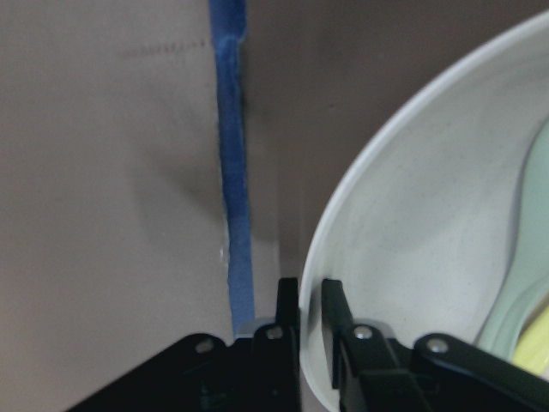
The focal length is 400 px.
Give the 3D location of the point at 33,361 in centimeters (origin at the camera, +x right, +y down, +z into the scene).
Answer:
(-11.0, 6.9, 17.6)

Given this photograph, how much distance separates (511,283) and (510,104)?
0.275 feet

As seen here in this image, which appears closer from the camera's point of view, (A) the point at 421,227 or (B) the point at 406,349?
(B) the point at 406,349

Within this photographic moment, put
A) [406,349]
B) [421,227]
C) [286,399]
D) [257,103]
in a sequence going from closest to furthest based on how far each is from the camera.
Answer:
[286,399] < [406,349] < [257,103] < [421,227]

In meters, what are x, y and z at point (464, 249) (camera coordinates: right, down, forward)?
(0.075, 0.018, 0.163)

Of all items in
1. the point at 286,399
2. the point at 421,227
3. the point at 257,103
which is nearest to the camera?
the point at 286,399

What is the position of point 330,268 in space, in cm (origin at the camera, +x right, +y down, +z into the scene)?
(1.9, 2.5, 15.8)

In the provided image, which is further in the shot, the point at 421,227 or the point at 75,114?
the point at 421,227

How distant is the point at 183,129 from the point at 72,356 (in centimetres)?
12.0

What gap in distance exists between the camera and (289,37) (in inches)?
4.58

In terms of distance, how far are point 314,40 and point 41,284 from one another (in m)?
0.134

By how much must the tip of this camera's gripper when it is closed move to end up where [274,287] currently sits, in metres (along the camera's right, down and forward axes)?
(-0.014, -0.004, 0.008)

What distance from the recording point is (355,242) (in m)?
0.155

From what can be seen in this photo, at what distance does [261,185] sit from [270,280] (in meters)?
0.044

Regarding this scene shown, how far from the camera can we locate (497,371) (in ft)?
0.309

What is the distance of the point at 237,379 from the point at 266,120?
3.05 inches

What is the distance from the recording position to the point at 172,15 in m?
0.110

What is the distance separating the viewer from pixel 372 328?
0.114m

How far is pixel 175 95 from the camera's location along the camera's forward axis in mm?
122

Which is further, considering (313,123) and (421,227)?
(421,227)

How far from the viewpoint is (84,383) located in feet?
0.613

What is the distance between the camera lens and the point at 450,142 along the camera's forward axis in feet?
0.445

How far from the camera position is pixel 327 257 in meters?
0.155

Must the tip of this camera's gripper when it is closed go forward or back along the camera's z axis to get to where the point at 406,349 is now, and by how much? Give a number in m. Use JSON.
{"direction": "back", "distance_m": 0.054}

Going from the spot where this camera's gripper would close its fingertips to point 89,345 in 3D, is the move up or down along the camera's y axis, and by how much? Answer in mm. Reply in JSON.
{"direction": "down", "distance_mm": 23}

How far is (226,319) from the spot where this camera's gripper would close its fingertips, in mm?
40

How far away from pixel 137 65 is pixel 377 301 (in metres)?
0.130
